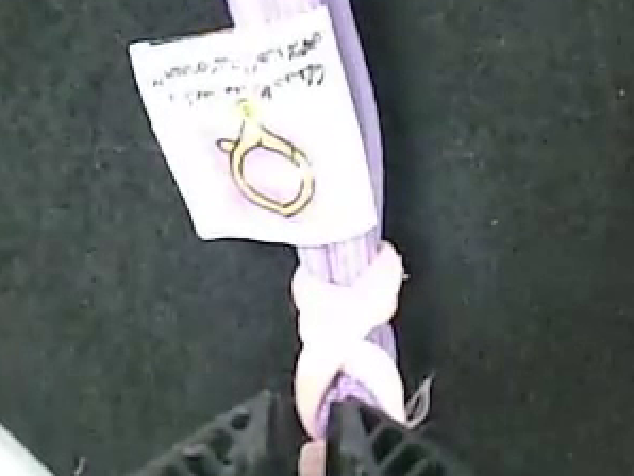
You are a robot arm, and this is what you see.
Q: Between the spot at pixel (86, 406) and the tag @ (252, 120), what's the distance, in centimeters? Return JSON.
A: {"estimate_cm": 5.0}
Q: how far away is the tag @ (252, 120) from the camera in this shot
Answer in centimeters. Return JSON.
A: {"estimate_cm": 12.6}
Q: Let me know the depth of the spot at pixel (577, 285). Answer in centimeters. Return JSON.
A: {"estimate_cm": 14.3}
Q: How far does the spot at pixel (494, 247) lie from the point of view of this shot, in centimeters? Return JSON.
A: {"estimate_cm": 14.3}
